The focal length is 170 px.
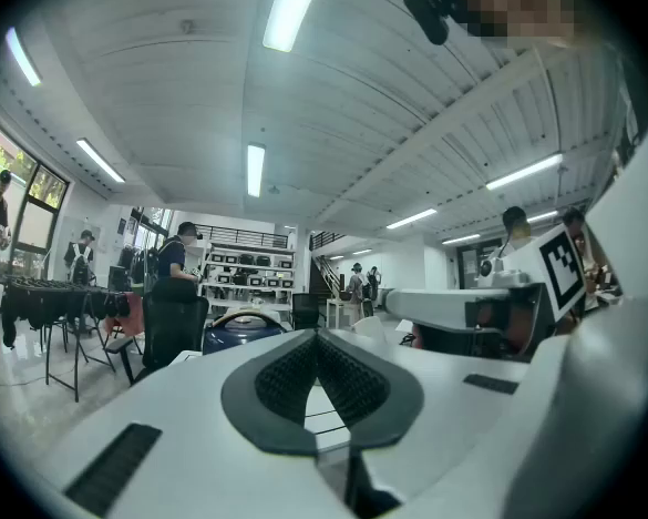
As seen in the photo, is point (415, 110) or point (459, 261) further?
point (459, 261)

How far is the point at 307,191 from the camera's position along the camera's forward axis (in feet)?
9.82

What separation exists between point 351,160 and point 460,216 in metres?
3.32

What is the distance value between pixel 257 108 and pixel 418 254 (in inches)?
185.17

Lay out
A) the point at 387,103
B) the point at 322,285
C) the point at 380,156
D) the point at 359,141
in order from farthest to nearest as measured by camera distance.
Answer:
the point at 322,285, the point at 380,156, the point at 359,141, the point at 387,103

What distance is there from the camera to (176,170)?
1997 millimetres

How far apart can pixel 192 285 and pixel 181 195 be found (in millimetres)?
3176

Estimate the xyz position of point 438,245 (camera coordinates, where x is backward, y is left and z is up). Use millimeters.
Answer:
(-4440, -3377, 376)

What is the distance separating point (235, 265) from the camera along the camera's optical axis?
3144 mm

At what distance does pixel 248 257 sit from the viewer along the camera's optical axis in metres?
3.29

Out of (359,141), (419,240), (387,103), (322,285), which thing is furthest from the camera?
(322,285)

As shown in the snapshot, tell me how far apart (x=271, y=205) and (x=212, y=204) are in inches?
56.60

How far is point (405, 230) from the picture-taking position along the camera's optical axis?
4.52 m

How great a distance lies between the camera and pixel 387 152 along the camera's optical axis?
1.95m

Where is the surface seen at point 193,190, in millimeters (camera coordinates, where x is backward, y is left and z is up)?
(-2664, 2636, 1383)

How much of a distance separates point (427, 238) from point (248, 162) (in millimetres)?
4636

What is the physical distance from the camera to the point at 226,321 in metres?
0.46

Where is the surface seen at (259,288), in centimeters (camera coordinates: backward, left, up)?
(-332.2, 133.3, -62.3)

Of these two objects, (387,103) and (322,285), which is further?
(322,285)

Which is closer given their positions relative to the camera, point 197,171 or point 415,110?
point 415,110

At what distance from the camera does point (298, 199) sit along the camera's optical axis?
10.954 feet

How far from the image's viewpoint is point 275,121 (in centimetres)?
147.7

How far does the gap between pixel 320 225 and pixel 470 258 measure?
181.07 inches
